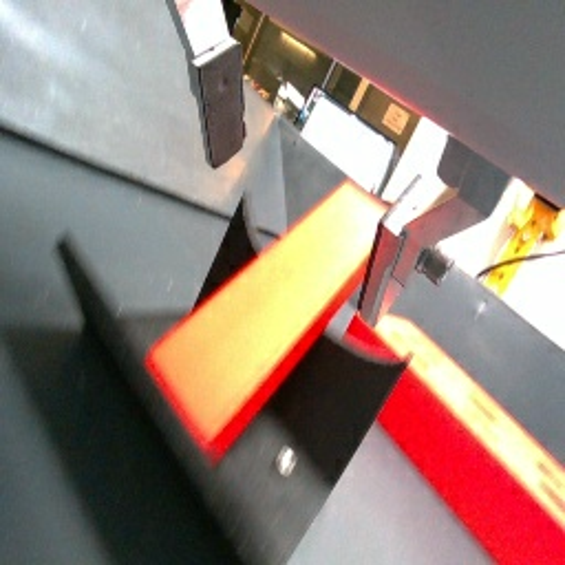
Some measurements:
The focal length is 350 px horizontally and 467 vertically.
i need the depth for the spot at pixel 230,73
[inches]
About 5.8in

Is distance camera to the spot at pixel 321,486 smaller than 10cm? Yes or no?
No

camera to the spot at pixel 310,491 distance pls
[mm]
About 172mm

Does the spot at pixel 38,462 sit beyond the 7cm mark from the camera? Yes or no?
Yes

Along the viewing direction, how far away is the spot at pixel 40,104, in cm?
About 27.5cm

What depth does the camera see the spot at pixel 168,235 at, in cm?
About 31.9cm

